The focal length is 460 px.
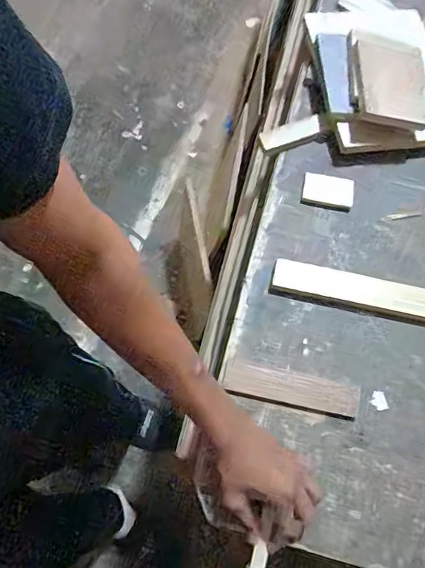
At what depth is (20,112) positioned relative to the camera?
0.27 m

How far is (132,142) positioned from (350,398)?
146.1 cm

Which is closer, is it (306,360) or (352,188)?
(306,360)

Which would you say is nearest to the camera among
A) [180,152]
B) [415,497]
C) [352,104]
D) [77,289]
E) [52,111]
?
[52,111]

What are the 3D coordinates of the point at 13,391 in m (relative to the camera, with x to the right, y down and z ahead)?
(-0.175, 0.094, 0.421)

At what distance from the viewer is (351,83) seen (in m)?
0.69

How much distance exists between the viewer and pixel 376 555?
538mm

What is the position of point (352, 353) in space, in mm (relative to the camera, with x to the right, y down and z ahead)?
(190, 93, 611)

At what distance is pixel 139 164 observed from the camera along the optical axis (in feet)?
5.75

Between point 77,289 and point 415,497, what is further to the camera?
point 415,497

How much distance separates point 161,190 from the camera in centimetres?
170.8

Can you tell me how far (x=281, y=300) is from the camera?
0.63 metres

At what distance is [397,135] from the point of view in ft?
2.20

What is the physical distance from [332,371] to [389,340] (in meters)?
0.09

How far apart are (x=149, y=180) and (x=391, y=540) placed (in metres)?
1.44

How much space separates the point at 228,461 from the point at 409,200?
1.535 ft

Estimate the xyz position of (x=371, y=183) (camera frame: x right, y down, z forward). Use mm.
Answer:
(249, -158, 693)

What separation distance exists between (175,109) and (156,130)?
0.11m

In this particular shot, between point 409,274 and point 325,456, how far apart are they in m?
0.29

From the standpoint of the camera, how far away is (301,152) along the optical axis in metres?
0.72

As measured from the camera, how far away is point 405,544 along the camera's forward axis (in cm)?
54.2

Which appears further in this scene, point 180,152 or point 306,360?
point 180,152

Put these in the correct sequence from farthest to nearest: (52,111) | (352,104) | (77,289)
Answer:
(352,104)
(77,289)
(52,111)
